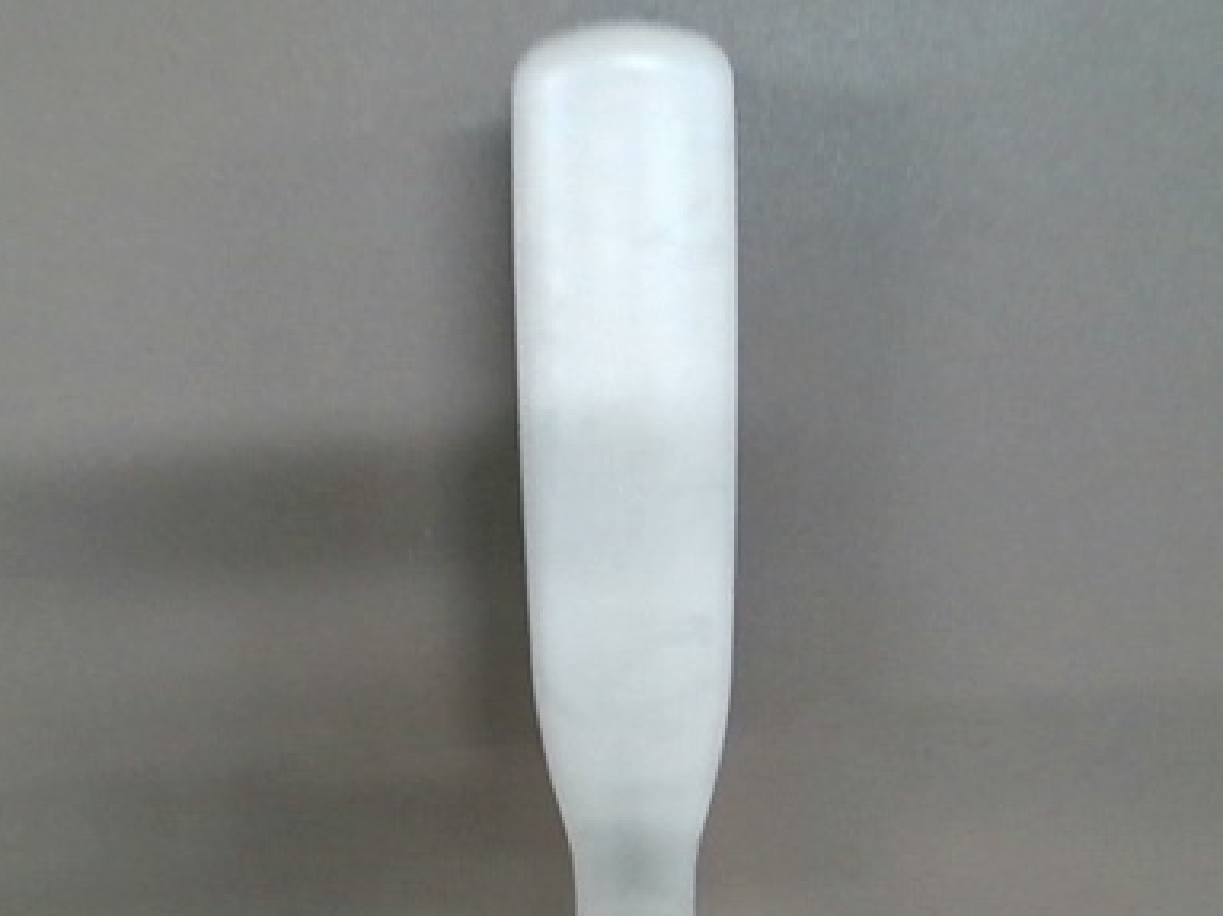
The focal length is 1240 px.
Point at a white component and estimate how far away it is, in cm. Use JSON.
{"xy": [624, 110], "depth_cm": 20.4}
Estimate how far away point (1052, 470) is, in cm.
27.1
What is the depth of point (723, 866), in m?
0.29
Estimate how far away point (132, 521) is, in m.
0.28
